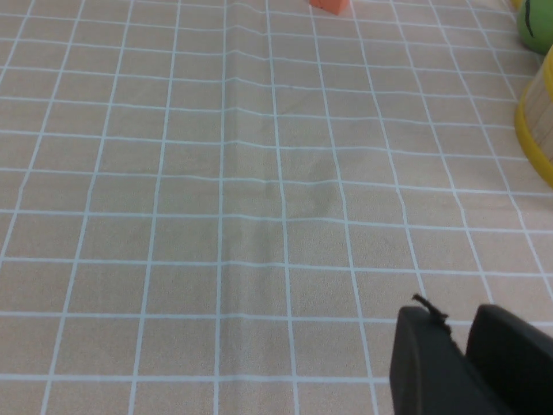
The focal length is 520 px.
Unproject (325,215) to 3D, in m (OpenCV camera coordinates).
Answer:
(0.037, 0.006, 0.396)

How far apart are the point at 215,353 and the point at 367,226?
0.500 ft

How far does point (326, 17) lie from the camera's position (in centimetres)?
57.2

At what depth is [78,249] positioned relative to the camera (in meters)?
0.345

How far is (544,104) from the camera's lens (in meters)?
0.442

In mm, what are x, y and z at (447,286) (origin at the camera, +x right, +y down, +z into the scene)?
(120, 56, 372)

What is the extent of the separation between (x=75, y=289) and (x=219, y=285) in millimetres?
93

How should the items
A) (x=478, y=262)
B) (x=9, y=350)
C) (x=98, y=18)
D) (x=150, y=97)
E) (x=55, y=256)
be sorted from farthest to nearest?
(x=98, y=18), (x=150, y=97), (x=478, y=262), (x=55, y=256), (x=9, y=350)

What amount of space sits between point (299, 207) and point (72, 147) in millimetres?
184

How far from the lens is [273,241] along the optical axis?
374 mm

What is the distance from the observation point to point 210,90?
1.540 ft

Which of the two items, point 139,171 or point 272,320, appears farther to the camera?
point 139,171

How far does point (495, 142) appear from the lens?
0.480 meters

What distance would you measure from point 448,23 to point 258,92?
260 millimetres

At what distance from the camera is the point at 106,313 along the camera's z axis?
0.321m

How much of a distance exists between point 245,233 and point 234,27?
260mm

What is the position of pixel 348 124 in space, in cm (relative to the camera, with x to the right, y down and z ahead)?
(6.4, -7.4, 46.8)

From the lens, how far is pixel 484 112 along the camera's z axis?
50.5 centimetres

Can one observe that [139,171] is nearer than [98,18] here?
Yes

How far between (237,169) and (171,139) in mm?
62

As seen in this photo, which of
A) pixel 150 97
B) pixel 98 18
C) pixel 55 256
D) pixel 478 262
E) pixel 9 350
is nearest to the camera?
pixel 9 350

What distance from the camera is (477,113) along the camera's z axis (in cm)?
50.2

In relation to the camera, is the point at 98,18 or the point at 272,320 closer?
the point at 272,320
